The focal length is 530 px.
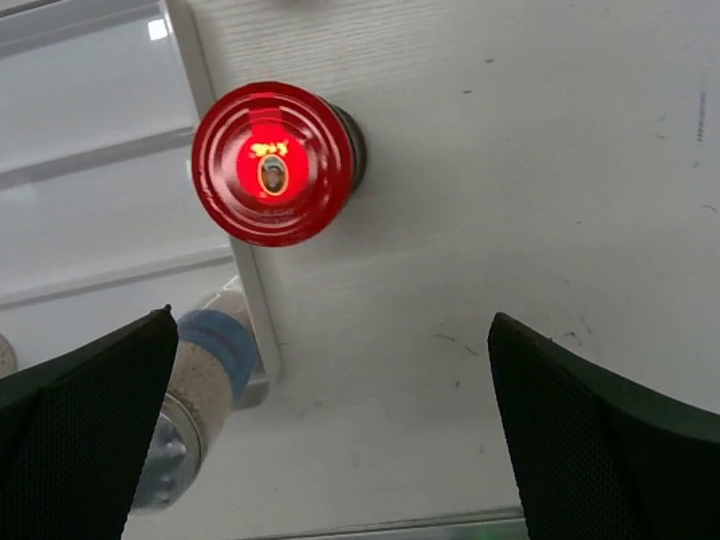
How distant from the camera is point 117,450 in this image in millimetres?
113

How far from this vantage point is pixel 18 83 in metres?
0.332

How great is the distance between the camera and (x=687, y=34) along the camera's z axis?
30.7cm

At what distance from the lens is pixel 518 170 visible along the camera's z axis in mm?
333

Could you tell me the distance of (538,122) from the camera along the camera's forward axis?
12.80 inches

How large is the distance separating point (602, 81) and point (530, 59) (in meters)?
0.046

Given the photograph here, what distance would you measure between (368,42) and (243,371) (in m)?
0.212

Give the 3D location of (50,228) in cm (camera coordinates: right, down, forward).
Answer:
(-21.3, -2.9, 35.5)

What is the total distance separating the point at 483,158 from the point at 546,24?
86 mm

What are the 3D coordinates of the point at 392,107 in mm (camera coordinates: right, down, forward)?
(20, -102, 328)

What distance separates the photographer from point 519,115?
1.065 ft

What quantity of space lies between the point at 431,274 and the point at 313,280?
0.262 feet

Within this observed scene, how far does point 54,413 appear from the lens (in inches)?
3.52

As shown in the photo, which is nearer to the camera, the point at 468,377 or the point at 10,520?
the point at 10,520

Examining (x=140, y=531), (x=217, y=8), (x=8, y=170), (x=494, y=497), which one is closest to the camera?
(x=217, y=8)

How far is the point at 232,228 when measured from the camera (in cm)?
21.7

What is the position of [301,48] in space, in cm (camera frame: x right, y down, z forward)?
(-3.7, -13.7, 32.3)

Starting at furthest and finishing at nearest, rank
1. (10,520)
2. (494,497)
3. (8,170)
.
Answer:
1. (494,497)
2. (8,170)
3. (10,520)

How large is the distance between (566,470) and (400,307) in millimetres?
264

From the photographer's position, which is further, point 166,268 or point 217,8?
point 166,268

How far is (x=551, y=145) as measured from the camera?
0.328 meters

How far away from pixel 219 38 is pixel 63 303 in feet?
0.702
